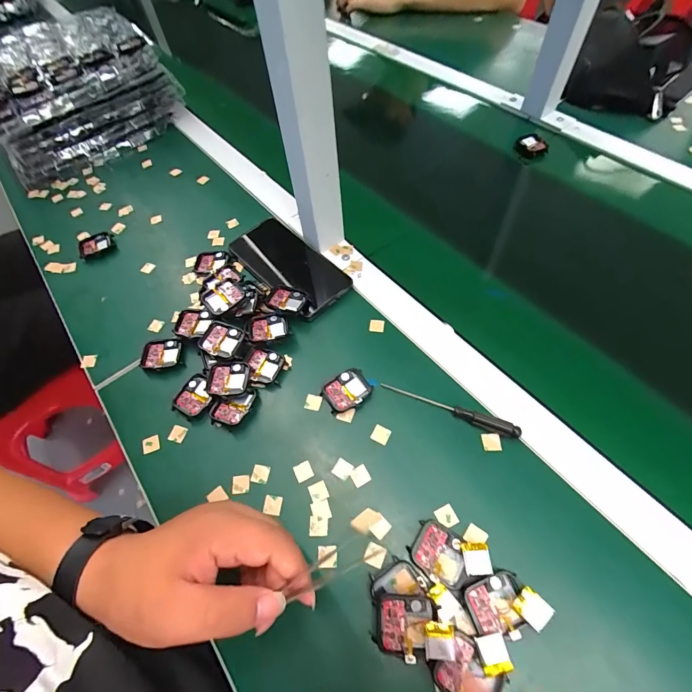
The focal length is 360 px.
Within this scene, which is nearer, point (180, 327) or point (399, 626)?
point (399, 626)

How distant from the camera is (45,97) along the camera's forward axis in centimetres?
53.9

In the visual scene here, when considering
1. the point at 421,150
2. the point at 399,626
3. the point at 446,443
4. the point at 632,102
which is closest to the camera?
the point at 399,626

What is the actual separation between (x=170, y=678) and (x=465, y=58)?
1529mm

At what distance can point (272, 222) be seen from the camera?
49.6 cm

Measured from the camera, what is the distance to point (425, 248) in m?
0.518

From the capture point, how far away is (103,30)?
663 millimetres

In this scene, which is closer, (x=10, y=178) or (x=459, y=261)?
(x=459, y=261)

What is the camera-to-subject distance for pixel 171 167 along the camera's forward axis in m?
0.600

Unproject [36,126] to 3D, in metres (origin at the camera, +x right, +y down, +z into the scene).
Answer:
(-0.463, -0.329, 0.543)

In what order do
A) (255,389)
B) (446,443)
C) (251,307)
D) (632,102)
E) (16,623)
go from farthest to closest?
(632,102), (251,307), (255,389), (446,443), (16,623)

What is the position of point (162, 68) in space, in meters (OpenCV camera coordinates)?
(-0.306, -0.463, 0.606)

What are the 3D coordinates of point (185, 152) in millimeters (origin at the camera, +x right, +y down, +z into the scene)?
(-274, -332, 621)

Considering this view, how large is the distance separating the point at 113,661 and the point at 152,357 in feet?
0.863

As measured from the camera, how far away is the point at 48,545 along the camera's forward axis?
10.32 inches

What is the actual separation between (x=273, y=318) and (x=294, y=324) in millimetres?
24

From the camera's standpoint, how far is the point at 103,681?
0.214 metres

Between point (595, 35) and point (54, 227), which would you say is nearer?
point (54, 227)

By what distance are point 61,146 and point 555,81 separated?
2.564 ft

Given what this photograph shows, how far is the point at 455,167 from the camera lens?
1.432 metres

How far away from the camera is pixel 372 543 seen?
0.985 ft

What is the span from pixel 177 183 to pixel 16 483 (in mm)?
475

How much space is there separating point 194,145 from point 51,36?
0.339 m
